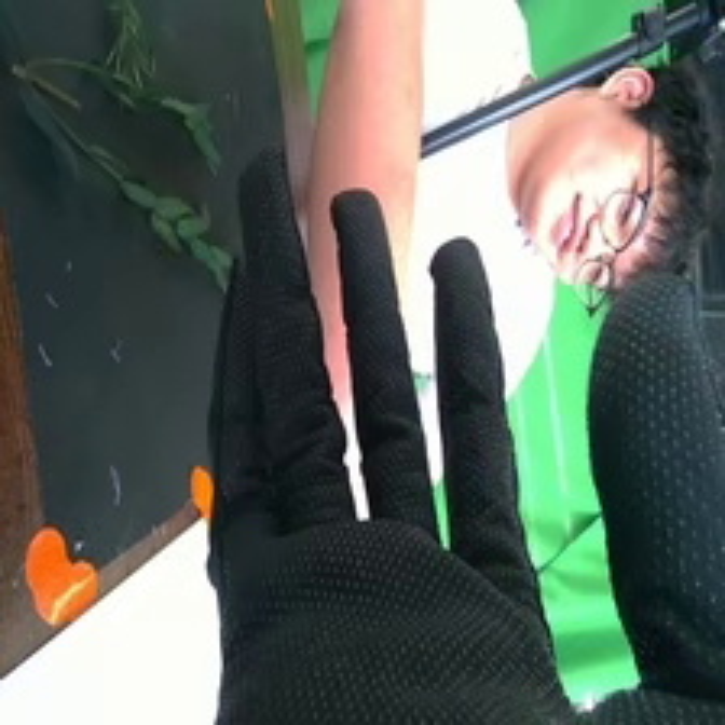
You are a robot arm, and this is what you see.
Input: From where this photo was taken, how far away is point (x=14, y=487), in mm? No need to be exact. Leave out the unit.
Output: 121
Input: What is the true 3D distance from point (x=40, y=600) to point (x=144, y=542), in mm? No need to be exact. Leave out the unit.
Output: 42
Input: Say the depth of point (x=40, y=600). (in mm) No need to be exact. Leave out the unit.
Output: 125
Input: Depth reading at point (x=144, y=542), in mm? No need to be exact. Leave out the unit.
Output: 165
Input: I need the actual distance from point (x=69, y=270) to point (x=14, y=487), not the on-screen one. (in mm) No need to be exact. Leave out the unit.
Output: 49
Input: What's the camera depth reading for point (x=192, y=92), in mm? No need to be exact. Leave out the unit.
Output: 231
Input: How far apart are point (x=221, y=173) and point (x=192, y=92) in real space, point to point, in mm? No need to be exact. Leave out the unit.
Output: 36
